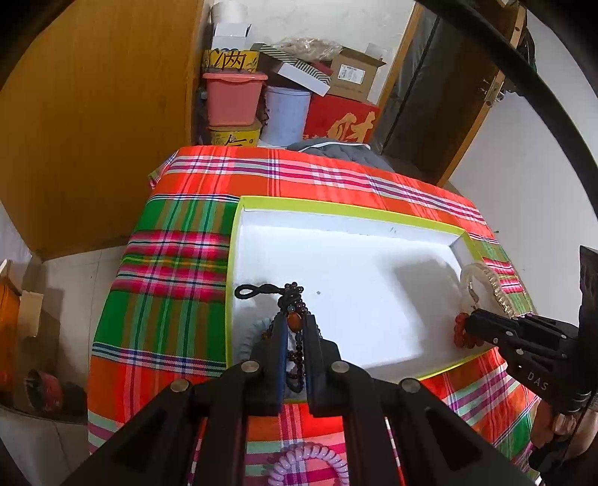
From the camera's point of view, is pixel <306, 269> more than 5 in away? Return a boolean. true
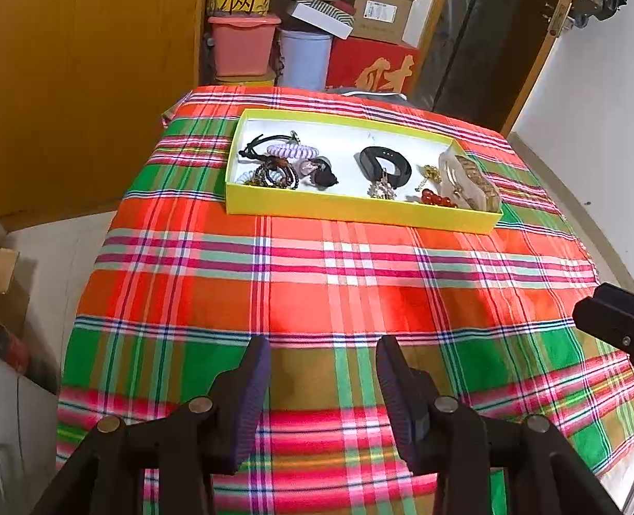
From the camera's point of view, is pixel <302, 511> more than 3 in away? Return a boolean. true
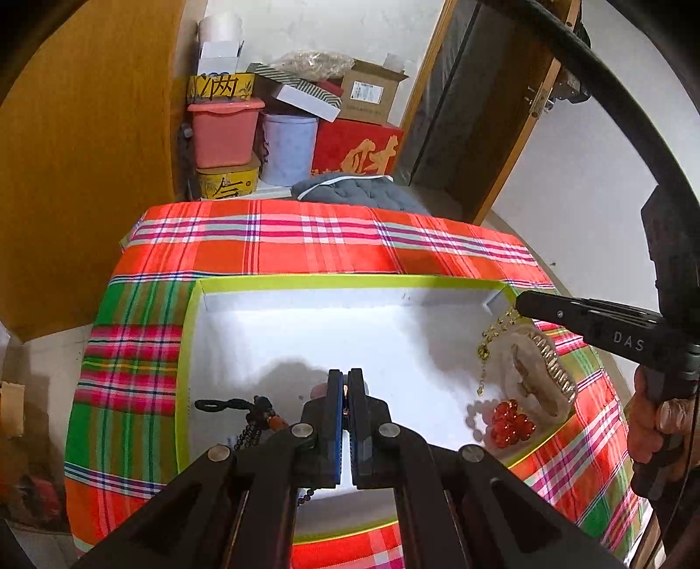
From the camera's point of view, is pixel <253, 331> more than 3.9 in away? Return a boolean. true
